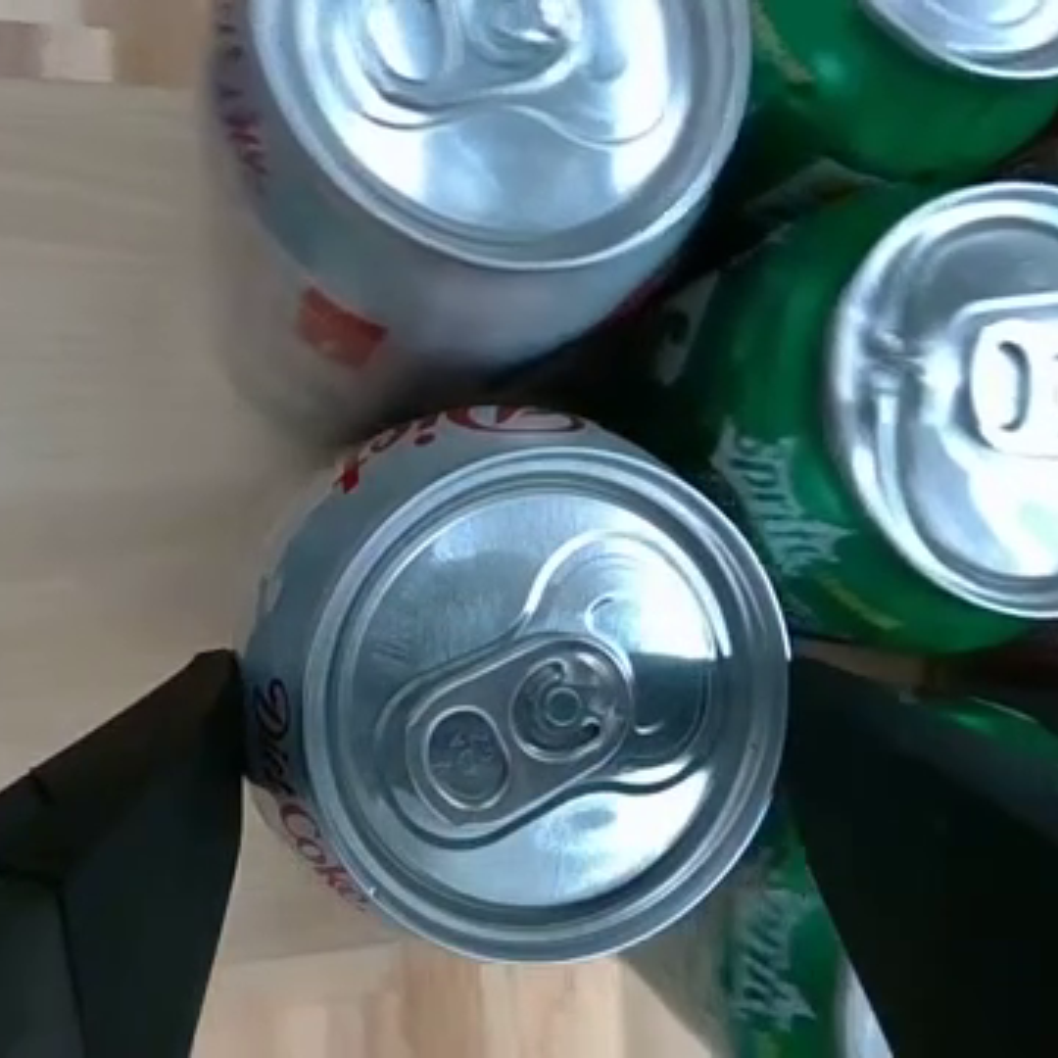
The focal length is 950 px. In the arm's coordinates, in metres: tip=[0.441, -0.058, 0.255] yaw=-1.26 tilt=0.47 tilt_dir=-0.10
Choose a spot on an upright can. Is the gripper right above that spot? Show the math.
Upright can: pixel (512, 686)
Spot straight below the gripper: (539, 691)
Gap right in the picture ≈ -0.007 m
Gap up in the picture ≈ 0.002 m
Picture right, in the arm's axes = (cos(yaw), sin(yaw)) = (cos(-1.26), sin(-1.26)) = (0.306, -0.952)
Picture up, in the arm's axes = (-sin(yaw), cos(yaw)) = (0.952, 0.306)
Move = gap right × picture right + gap up × picture up = -0.007 × (0.306, -0.952) + 0.002 × (0.952, 0.306) = (0.000, 0.007) m
Target = tip + move = (0.441, -0.058) + (0.000, 0.007) = (0.441, -0.051) m
Length of the move = √(0.000² + 0.007²) = 0.007 m
Lined up (within 0.02 m)? 0.007 < 0.02, so yes
